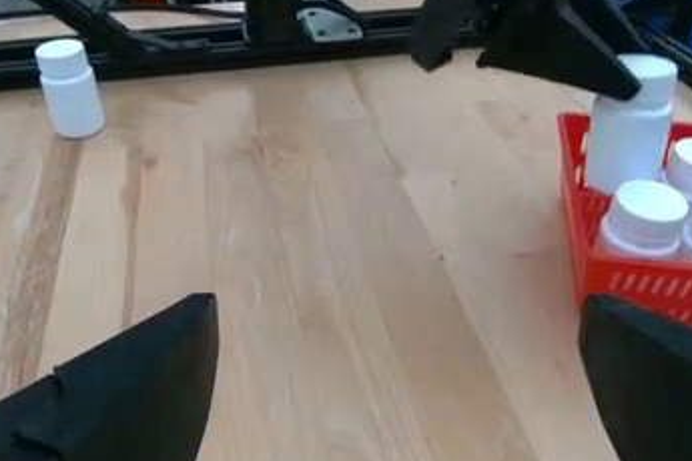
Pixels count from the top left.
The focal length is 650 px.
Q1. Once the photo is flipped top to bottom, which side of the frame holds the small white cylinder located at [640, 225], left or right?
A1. Right

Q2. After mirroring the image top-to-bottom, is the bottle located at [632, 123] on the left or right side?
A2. Right

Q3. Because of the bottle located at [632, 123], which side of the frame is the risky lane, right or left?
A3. Right

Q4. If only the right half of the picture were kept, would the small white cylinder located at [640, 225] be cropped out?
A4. No

